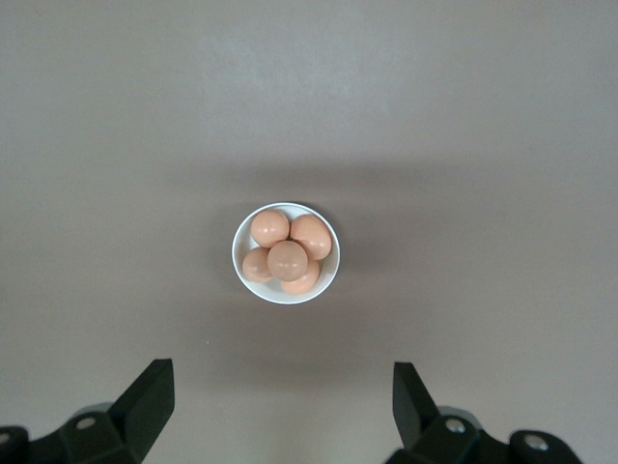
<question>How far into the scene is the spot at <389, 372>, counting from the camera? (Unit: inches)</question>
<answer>around 20.1 inches</answer>
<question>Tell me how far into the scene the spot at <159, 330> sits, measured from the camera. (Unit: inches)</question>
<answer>around 19.4 inches</answer>
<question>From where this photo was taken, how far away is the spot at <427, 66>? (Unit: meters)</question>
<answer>around 0.396 meters</answer>
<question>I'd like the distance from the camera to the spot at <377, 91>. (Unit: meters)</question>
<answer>around 0.403 meters</answer>
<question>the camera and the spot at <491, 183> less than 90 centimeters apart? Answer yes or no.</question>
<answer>yes</answer>
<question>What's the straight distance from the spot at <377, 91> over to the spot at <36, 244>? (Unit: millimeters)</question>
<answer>around 449 millimeters</answer>
